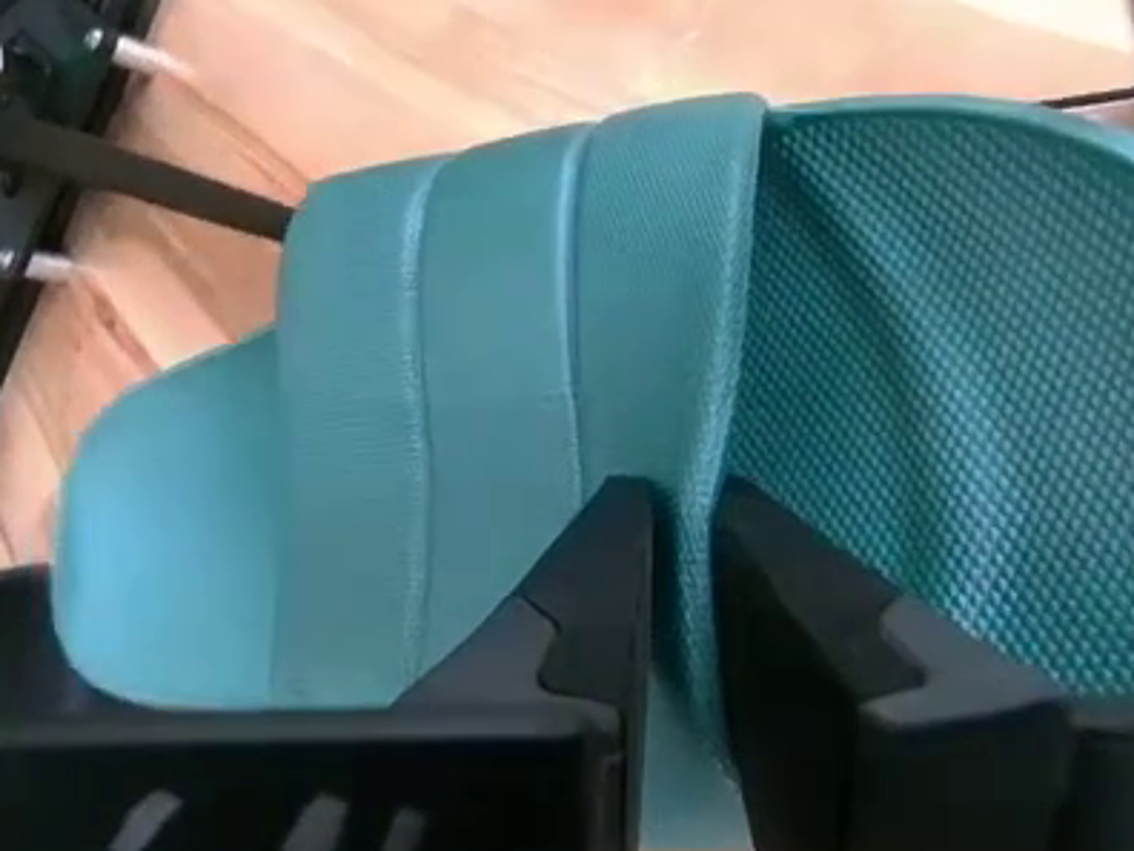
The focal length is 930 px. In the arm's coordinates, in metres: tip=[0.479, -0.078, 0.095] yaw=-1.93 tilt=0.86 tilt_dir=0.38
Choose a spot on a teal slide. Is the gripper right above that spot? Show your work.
Teal slide: pixel (1040, 388)
Going straight down, the gripper lands at: (956, 544)
Offset right in the picture: about 0.038 m
Offset up in the picture: about 0.013 m
Picture right, in the arm's axes = (cos(yaw), sin(yaw)) = (cos(-1.93), sin(-1.93)) = (-0.352, -0.936)
Picture up, in the arm's axes = (-sin(yaw), cos(yaw)) = (0.936, -0.352)
Move = offset right * picture right + offset up * picture up = 0.038 * (-0.352, -0.936) + 0.013 * (0.936, -0.352) = (-0.001, -0.040) m
New position = tip + move = (0.479, -0.078) + (-0.001, -0.040) = (0.478, -0.118) m
Length of the move = sqrt((-0.001)^2 + (-0.040)^2) = 0.040 m
Lined up (within 0.02 m)? 0.040 >= 0.02, so no
